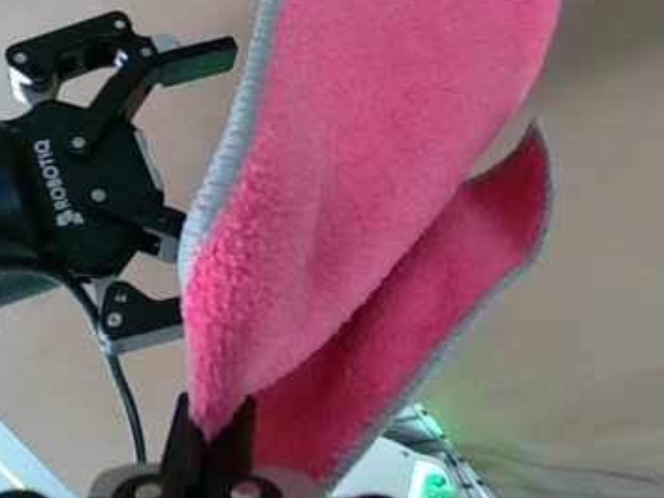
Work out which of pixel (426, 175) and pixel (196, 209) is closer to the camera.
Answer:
Pixel (196, 209).
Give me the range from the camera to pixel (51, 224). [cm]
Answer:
27.0cm, roughly.
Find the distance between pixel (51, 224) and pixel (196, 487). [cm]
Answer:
They're about 17.3cm apart.
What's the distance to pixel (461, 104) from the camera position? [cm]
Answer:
It's about 19.6cm away.
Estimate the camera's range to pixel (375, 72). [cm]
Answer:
Maybe 18.4cm.
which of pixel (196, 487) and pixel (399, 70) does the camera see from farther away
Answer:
Pixel (399, 70) sits farther back.
